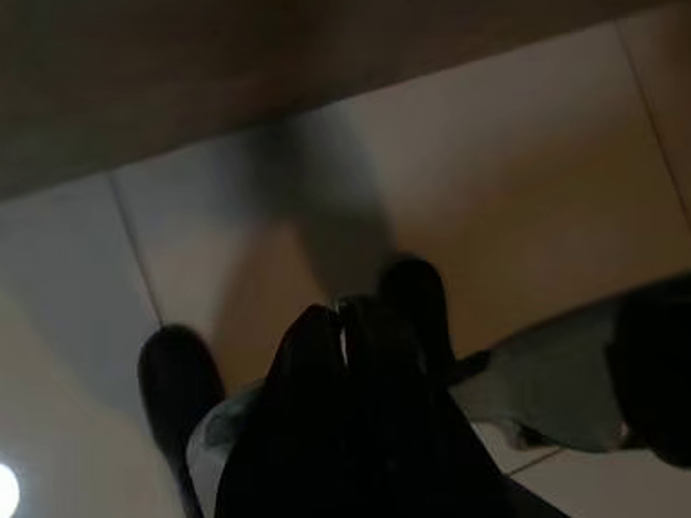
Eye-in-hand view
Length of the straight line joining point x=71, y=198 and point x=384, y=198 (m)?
0.285 m.

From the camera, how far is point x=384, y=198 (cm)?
69.4 cm.

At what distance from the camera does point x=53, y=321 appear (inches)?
23.6 in.

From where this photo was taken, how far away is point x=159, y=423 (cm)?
61.5 cm.

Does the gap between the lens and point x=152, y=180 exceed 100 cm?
Nope.

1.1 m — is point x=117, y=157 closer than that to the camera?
Yep.

